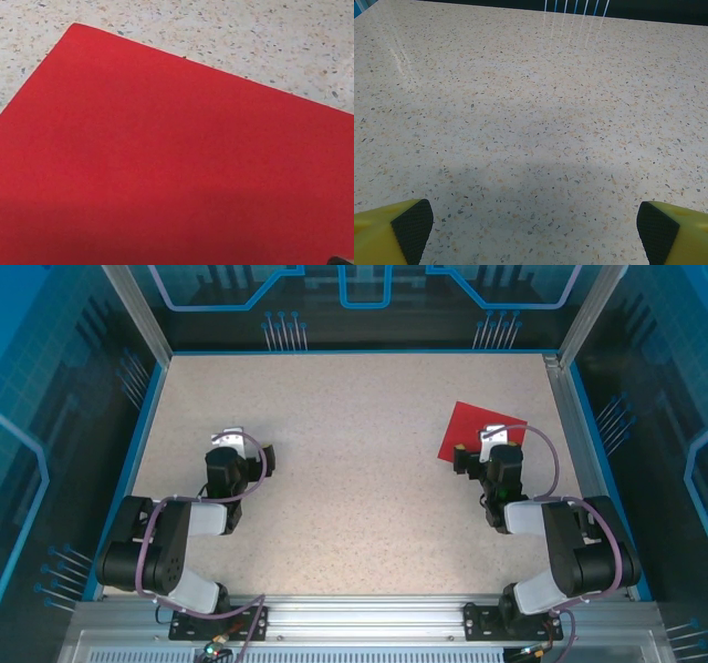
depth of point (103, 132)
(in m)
Roughly 0.216 m from the viewpoint.
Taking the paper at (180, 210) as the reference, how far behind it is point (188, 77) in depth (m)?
That's about 0.059 m.
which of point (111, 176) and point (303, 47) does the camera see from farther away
Point (303, 47) is farther.
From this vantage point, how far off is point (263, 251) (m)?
Its depth is about 0.192 m.
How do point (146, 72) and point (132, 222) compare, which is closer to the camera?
It looks like point (132, 222) is nearer.
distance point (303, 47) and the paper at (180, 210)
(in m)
About 0.159 m.
